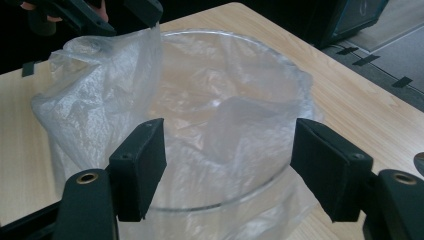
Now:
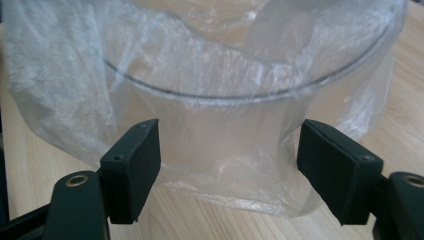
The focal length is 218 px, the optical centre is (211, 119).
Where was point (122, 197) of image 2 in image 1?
on the gripper
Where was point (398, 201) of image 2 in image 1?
on the gripper
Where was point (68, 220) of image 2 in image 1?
on the gripper
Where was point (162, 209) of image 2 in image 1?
out of view
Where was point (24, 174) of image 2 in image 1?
out of view
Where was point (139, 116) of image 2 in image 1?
hidden
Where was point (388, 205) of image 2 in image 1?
on the gripper
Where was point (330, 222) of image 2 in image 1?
out of view
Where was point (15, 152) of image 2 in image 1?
out of view
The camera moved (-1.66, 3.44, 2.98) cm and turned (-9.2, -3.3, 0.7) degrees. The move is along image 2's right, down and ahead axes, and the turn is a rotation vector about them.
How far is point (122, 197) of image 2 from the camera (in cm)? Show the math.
Same point in image 1: it moves with the camera, so can't triangulate
Depth by eye ≈ 6.8 cm
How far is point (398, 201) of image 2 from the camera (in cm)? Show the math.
Same point in image 1: it moves with the camera, so can't triangulate
Depth by eye ≈ 5.4 cm
